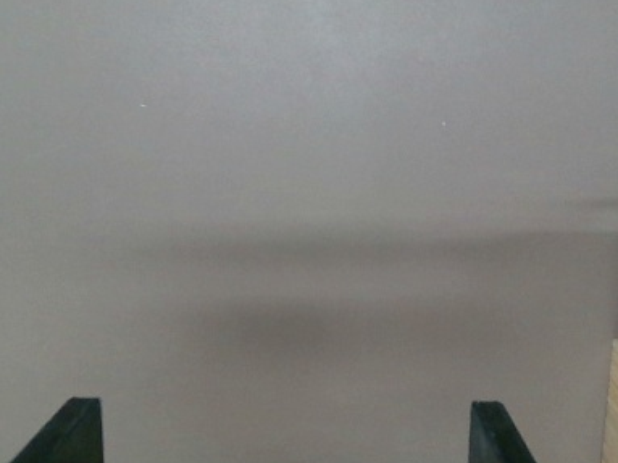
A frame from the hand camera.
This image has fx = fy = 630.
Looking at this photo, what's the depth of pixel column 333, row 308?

60.7 centimeters

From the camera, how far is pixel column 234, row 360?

62.1 centimeters

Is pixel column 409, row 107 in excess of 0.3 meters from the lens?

Yes

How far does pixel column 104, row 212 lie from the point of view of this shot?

59.5 centimeters

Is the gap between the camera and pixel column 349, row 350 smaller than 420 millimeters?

No

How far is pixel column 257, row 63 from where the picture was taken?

56.3 centimeters

